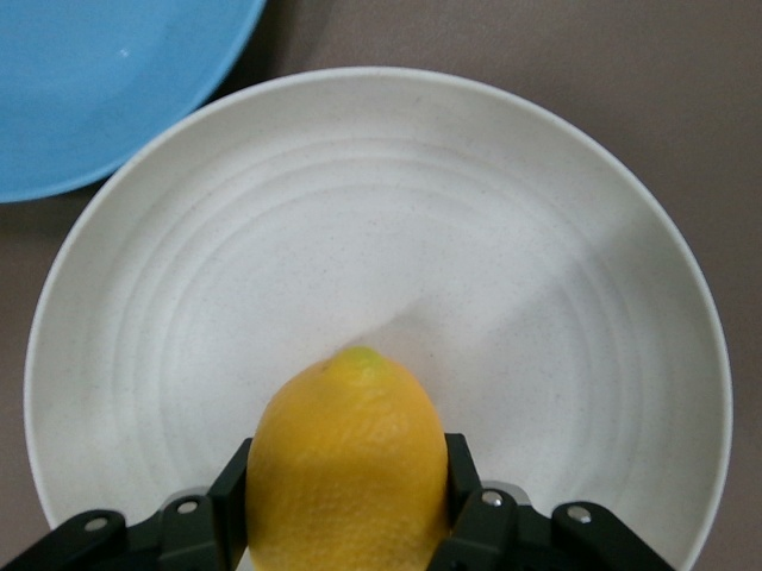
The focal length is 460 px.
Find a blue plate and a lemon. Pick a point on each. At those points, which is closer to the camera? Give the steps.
Blue plate: pixel (99, 74), depth ≈ 15.4 cm
Lemon: pixel (348, 470), depth ≈ 11.5 cm
Comparison: 11.5 < 15.4
Closer to the camera: lemon
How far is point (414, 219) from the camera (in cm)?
16.0
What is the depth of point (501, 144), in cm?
14.3
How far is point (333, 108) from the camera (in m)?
0.140
